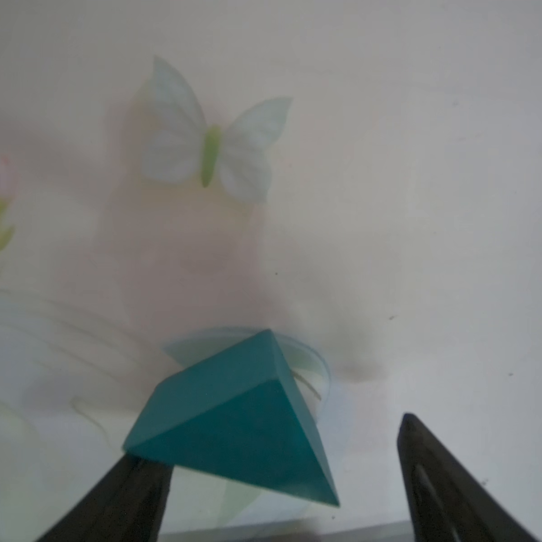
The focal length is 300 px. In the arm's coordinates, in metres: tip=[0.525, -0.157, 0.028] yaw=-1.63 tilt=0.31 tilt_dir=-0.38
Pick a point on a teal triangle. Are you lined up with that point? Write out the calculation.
Teal triangle: pixel (237, 422)
Spot straight below the gripper: (291, 434)
Offset right in the image ≈ -0.015 m
Offset up in the image ≈ 0.015 m
Image right, in the arm's axes = (cos(yaw), sin(yaw)) = (cos(-1.63), sin(-1.63)) = (-0.059, -0.998)
Image up, in the arm's axes = (-sin(yaw), cos(yaw)) = (0.998, -0.059)
Move = offset right × image right + offset up × image up = -0.015 × (-0.059, -0.998) + 0.015 × (0.998, -0.059) = (0.016, 0.014) m
New position = tip + move = (0.525, -0.157) + (0.016, 0.014) = (0.541, -0.143) m
Length of the move = √(0.016² + 0.014²) = 0.021 m
Lined up (within 0.02 m)? 0.021 ≥ 0.02, so no
